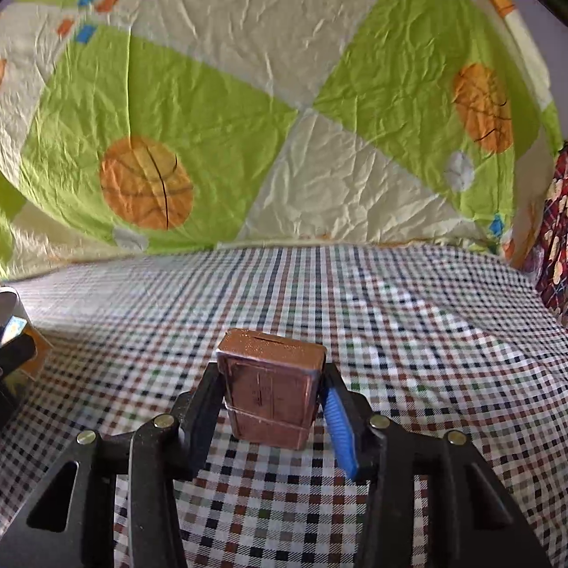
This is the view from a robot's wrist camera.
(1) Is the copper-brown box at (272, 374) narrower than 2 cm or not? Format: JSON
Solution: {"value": false}
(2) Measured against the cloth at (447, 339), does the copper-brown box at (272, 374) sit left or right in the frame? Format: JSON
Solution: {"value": "left"}
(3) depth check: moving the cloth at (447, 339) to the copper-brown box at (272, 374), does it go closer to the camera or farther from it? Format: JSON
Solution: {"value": "closer"}
